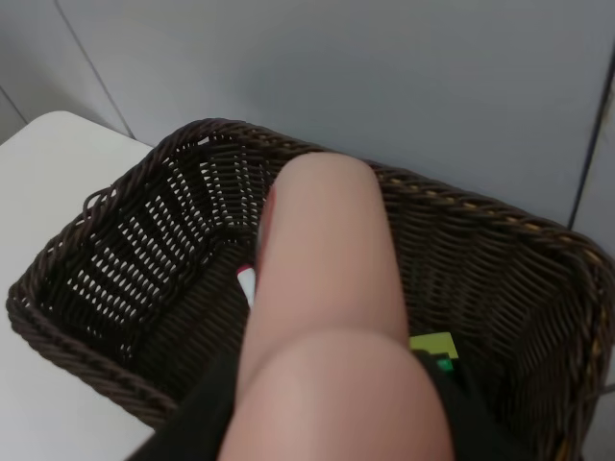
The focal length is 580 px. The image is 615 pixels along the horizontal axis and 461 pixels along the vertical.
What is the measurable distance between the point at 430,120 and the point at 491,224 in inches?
2.59

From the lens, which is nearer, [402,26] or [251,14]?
[402,26]

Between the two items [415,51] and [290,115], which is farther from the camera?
[290,115]

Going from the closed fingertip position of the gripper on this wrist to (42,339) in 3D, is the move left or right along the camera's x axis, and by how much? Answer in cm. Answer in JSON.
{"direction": "left", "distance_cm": 14.4}

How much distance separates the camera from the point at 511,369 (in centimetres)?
11.0

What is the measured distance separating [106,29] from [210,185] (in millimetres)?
153

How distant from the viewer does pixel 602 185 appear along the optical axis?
28.8 centimetres

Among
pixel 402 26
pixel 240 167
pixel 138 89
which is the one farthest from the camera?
pixel 138 89

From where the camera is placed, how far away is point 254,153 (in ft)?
1.291

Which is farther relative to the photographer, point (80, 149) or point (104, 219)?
point (80, 149)

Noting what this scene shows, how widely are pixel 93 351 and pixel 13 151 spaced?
364 millimetres

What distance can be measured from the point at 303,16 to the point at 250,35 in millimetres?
49

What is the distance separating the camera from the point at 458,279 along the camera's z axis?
0.354 m

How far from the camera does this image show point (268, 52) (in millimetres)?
357

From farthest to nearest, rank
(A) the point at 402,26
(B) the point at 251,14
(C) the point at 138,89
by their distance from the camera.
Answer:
(C) the point at 138,89 → (B) the point at 251,14 → (A) the point at 402,26

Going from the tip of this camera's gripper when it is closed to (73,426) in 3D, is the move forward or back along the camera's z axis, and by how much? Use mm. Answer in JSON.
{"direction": "back", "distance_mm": 32}

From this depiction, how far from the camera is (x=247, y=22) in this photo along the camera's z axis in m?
0.349

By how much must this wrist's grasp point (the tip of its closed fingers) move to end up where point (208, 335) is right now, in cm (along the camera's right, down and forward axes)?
(-7.1, 3.8, 27.5)

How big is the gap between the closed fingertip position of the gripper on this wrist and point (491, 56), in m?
0.204

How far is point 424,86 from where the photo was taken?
30.6 centimetres

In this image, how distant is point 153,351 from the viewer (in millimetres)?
395

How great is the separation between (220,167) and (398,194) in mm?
137

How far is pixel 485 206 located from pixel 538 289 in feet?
0.178

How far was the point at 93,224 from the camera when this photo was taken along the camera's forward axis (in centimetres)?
36.0

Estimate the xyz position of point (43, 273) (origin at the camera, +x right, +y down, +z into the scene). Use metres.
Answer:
(-0.151, 0.022, 0.337)

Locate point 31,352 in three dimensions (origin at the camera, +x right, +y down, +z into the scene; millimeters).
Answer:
(-195, 84, 416)

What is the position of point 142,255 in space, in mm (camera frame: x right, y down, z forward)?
(-110, 14, 393)
